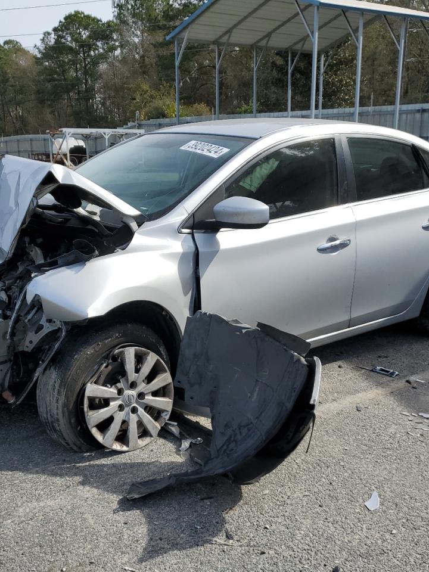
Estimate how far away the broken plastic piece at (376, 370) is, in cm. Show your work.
Opposite edges: (357, 365), (398, 376)
True size ≈ 30.8 cm
Size in pixels = √((398 − 357)² + (376 − 365)²) = 42 px
Focal length ≈ 640 px
Distance from the camera = focal length × true size / size in pixels = 640 × 30.8 / 42 = 469.3 cm
